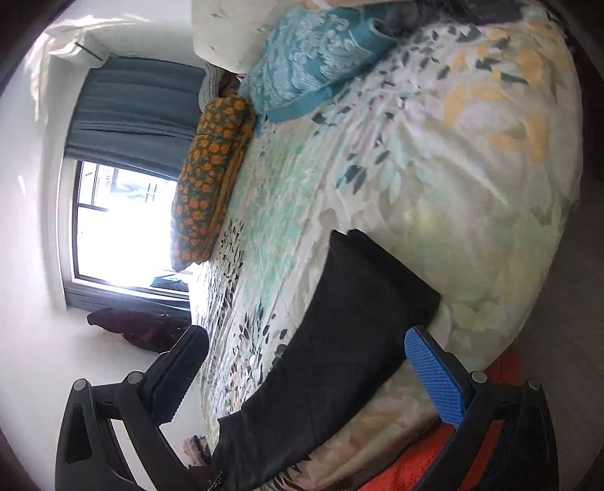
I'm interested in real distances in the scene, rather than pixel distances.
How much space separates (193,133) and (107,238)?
2.006 meters

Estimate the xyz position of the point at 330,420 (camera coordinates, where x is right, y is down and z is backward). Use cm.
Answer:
(2.9, 18.6, -22.0)

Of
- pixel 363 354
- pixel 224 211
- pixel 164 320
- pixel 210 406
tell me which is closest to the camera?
pixel 363 354

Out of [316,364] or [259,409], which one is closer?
[316,364]

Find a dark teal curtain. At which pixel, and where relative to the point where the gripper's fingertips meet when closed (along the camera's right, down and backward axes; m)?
[135, 105], offset (-1.770, -1.638, -1.385)

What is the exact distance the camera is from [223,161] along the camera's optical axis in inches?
39.59

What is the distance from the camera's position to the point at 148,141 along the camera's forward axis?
1727 millimetres

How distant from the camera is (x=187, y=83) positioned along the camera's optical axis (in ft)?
5.533

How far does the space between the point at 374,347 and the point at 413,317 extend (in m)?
0.052

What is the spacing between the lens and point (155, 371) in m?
0.066

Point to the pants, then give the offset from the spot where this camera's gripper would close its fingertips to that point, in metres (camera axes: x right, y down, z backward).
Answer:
(332, 358), offset (0.030, 0.077, -0.120)

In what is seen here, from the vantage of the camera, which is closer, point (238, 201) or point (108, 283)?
point (238, 201)

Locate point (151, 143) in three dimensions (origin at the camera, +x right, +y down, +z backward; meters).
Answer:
(-1.553, -1.173, -1.749)

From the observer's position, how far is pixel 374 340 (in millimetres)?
200

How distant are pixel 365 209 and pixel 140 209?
125.91 inches

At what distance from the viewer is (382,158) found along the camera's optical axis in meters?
0.244

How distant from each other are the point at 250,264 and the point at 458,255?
56.8 cm

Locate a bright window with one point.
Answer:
(121, 223)

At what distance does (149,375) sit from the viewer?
0.063m

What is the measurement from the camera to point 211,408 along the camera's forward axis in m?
0.817
